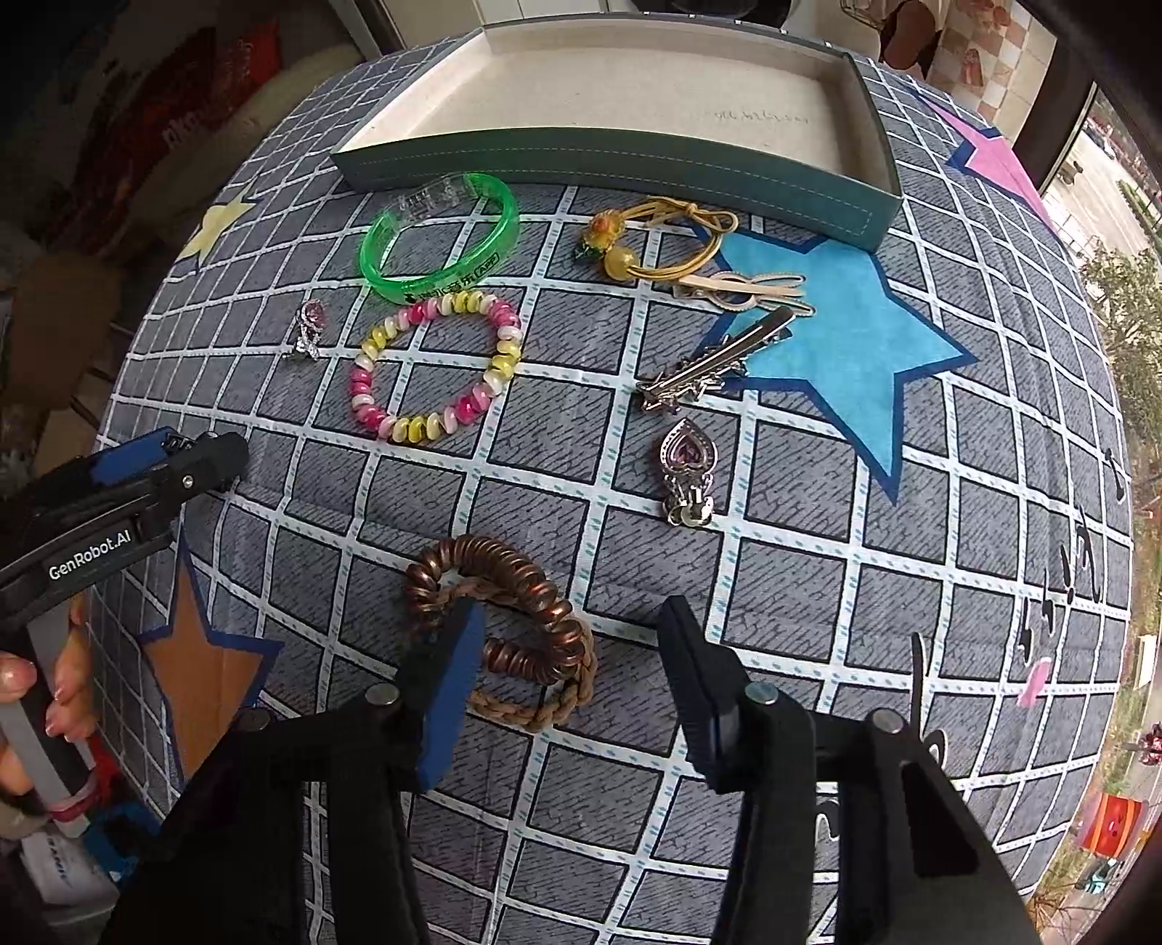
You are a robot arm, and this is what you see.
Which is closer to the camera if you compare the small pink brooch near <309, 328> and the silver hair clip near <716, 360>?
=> the silver hair clip
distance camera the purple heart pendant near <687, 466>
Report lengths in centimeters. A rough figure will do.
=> about 13 cm
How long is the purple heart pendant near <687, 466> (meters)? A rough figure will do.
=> about 0.03 m
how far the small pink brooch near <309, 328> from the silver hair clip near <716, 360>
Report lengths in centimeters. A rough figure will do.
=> about 18 cm
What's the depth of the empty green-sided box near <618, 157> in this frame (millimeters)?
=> about 150 mm
